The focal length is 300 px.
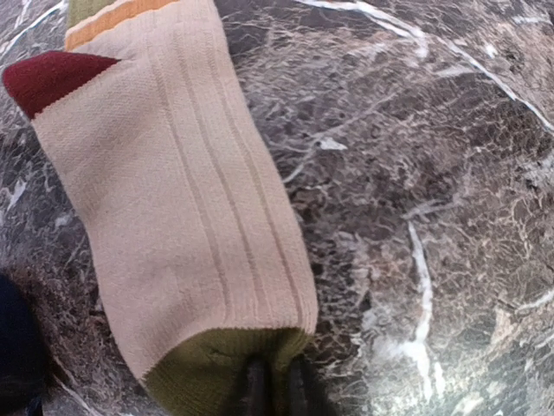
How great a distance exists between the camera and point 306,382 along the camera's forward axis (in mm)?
69

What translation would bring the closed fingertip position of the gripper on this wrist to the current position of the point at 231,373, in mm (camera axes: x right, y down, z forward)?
(-15, 5, 1)

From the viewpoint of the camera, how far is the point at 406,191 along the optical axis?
9.9cm

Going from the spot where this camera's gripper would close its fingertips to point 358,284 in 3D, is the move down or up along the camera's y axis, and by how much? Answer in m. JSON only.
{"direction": "up", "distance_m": 0.026}

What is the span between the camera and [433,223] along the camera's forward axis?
0.097 meters

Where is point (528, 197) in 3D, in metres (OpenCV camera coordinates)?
(0.110, -0.005, 0.093)

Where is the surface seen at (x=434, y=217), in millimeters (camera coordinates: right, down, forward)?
(60, 3, 97)

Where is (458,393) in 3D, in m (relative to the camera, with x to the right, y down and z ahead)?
(0.076, 0.074, 0.087)

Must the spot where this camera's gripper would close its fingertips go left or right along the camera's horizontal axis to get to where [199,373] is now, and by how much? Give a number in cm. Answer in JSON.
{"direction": "left", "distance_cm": 2.7}

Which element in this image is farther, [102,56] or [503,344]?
[102,56]

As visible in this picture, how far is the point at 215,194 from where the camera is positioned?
0.101m

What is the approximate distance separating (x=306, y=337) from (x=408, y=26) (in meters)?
0.136

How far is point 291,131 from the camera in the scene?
4.16 inches

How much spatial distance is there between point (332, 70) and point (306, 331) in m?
0.098

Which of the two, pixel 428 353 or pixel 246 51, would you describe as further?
pixel 246 51

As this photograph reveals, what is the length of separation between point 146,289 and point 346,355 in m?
0.075

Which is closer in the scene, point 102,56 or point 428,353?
point 428,353

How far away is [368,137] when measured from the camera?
0.337 feet

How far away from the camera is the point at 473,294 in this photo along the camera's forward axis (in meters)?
0.092

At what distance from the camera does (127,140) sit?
0.346 ft

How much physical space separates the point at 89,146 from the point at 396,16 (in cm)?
14.5

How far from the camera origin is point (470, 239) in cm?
9.4

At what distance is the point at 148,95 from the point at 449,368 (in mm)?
160

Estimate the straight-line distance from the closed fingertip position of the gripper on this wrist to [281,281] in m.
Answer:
0.029

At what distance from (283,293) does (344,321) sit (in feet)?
0.079
